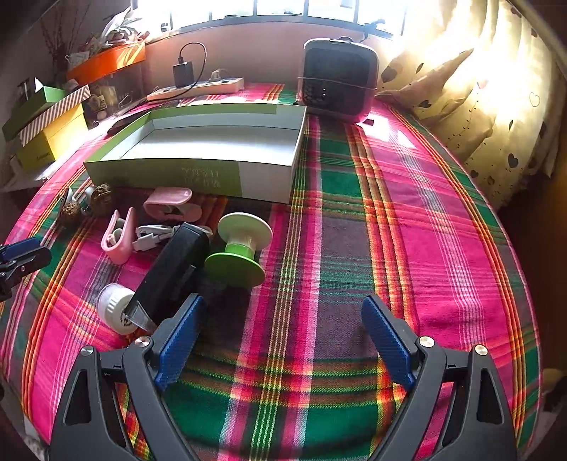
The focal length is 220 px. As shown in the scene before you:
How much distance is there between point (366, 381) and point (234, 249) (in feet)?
0.335

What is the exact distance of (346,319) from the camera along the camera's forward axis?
4.55 inches

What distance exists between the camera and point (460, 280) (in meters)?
0.130

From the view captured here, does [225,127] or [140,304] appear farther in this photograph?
[225,127]

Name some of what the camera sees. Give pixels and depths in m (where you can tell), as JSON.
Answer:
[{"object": "curtain", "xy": [496, 88]}, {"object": "green spool", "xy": [239, 250], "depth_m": 0.114}, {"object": "open green-and-white box", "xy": [212, 148], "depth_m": 0.225}, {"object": "black speaker-like box", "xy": [337, 79], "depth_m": 0.243}, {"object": "white cap", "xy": [112, 307], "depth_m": 0.084}, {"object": "white cable", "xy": [152, 237]}]

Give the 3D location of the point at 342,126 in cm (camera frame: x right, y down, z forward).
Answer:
(9.0, -16.7, 28.6)

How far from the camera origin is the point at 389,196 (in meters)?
0.186

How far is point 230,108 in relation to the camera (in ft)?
0.800

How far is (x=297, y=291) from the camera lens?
126 millimetres

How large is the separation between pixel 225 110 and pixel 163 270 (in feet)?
0.769

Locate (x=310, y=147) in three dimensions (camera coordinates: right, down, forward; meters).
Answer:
(0.033, -0.105, 0.235)

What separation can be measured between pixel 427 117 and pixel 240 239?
1.983ft

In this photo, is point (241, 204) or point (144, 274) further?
point (241, 204)

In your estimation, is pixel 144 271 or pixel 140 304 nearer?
pixel 140 304

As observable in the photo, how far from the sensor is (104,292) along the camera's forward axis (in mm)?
90

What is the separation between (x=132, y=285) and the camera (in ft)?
0.397

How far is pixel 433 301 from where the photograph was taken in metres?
0.120

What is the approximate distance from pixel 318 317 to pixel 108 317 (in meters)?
0.118
